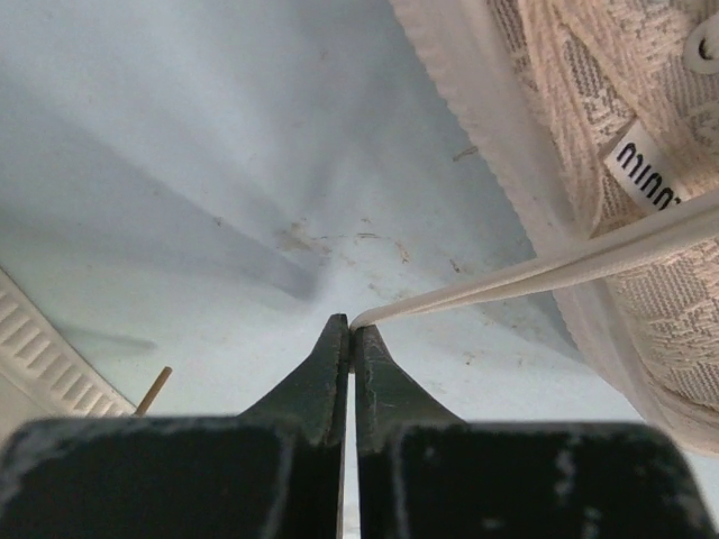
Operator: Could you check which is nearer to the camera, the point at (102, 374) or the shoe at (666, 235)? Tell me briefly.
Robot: the shoe at (666, 235)
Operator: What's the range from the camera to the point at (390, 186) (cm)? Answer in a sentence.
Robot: It's roughly 14.4cm from the lens.
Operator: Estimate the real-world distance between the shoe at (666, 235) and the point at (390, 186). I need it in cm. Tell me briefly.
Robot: 7.5cm or so.
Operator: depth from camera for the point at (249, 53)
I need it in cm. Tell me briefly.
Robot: Around 12.4cm.
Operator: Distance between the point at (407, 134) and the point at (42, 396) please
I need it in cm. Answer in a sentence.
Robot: They're about 13.8cm apart.
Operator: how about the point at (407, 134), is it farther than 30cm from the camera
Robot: No.
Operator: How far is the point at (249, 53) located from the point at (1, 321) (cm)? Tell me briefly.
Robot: 11.0cm
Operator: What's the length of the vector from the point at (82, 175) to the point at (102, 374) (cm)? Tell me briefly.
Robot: Around 7.6cm, point to point.
